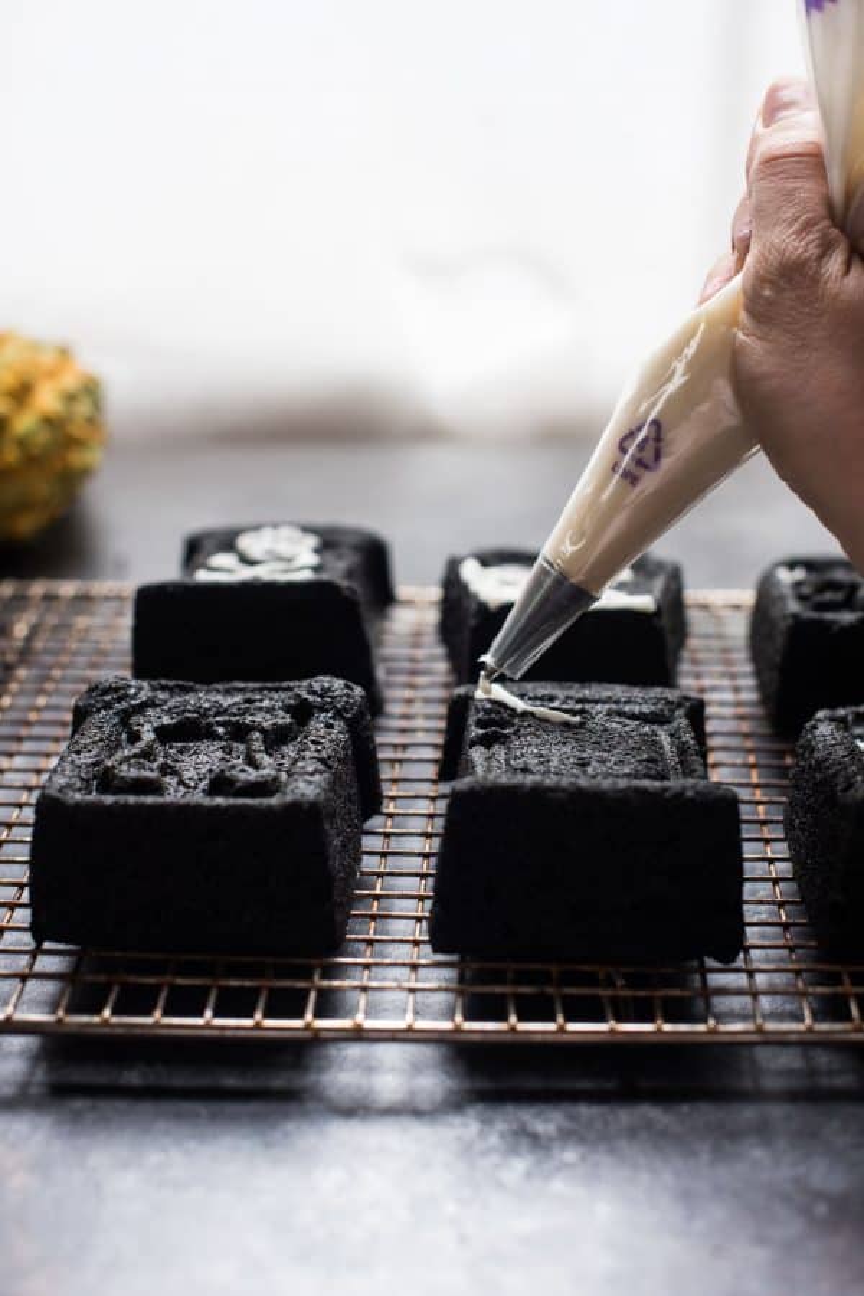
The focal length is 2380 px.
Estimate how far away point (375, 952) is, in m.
0.486
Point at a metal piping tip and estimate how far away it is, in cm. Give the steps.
Location: (536, 621)
Endpoints: (493, 677), (568, 581)
Apparent size = √((568 - 493)² + (677 - 581)²) = 122 px
Real size ≈ 2.6 cm
Distance from the camera = focal length × real size / apparent size = 2380 × 2.6 / 122 = 50.7 cm
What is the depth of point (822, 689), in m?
0.575
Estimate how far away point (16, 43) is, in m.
0.759
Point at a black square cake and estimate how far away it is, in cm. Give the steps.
Location: (206, 817)
Endpoints: (30, 866), (376, 771)
Apparent size = √((376 - 30)² + (866 - 771)²) = 359 px
Real size ≈ 7.2 cm
Distance from the camera = focal length × real size / apparent size = 2380 × 7.2 / 359 = 47.7 cm
